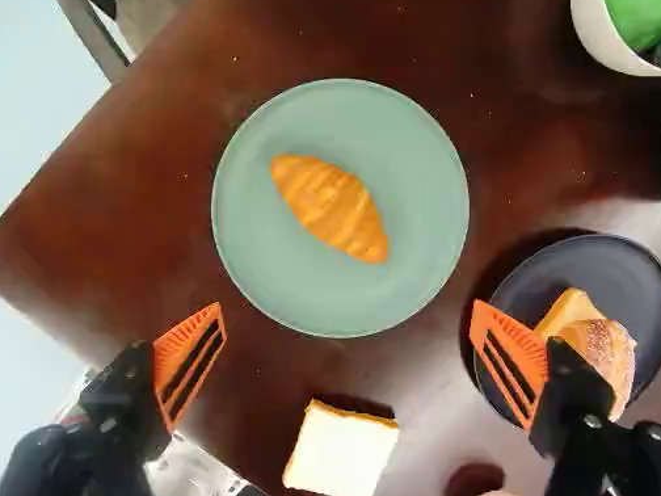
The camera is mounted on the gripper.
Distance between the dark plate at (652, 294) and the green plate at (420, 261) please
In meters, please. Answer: 0.295
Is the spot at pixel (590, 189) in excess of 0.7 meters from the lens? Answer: no
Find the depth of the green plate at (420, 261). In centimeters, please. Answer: 33.6
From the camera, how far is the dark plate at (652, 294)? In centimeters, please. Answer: 35.0
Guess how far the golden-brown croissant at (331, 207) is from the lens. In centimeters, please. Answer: 28.5
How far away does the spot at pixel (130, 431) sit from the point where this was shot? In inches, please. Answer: 4.3
